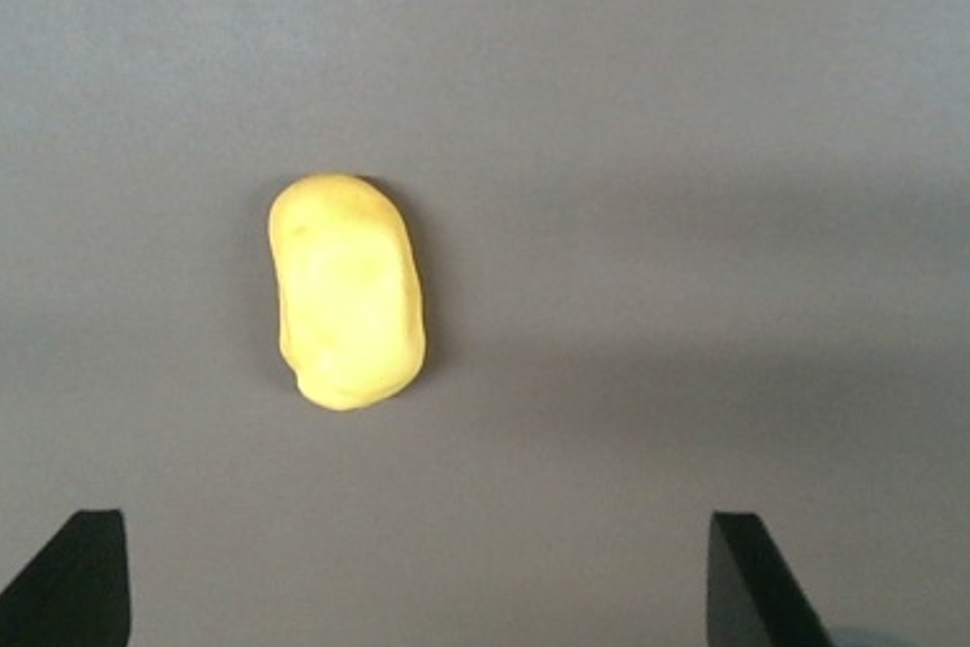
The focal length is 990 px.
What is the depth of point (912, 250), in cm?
40.4
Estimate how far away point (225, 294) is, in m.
0.417
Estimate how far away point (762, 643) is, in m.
0.119
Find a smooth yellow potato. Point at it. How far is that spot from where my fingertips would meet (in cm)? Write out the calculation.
Where the fingertips would meet: at (419, 577), depth ≈ 16.4 cm
Smooth yellow potato: at (339, 245), depth ≈ 36.5 cm
Ahead = object depth − fingertip depth = 36.5 − 16.4 = 20.1 cm
Right of the fingertips ≈ -4.2 cm
Down from the fingertips ≈ -4.7 cm
Total distance = √(ahead² + right² + down²) = √(20.1² + (-4.2)² + (-4.7)²) = 21.1 cm
